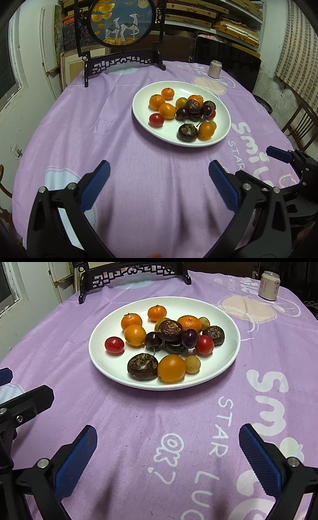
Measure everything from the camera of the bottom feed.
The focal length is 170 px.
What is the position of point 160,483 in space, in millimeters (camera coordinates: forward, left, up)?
(166, 0, -100)

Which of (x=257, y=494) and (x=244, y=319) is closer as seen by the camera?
(x=257, y=494)

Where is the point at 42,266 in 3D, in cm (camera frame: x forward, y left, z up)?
(87.0, 95.7, 95.2)

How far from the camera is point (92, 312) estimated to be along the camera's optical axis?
0.405m

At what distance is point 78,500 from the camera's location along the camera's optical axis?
0.501 feet

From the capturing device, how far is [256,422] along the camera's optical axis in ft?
0.636

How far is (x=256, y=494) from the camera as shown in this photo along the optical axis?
0.141 meters

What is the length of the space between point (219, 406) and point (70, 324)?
0.412 meters

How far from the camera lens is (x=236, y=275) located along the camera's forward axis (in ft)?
2.983

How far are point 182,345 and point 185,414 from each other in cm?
10.7

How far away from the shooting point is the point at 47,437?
203 millimetres

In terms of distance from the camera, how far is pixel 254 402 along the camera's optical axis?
21.2 centimetres

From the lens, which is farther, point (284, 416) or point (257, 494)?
point (284, 416)

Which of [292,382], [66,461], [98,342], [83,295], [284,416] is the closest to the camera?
[66,461]

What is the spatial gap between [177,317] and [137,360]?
0.540 feet

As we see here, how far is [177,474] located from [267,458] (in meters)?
0.120

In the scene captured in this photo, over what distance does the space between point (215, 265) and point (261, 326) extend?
94.2 cm

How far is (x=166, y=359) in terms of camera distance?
22.1 cm

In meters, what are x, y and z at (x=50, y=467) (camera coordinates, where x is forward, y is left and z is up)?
(0.067, 0.053, -0.039)

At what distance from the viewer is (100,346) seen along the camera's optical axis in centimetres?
28.1

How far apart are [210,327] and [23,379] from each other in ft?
1.243

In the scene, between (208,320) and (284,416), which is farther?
(208,320)

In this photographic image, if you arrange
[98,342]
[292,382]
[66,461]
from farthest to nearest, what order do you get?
[98,342] → [292,382] → [66,461]
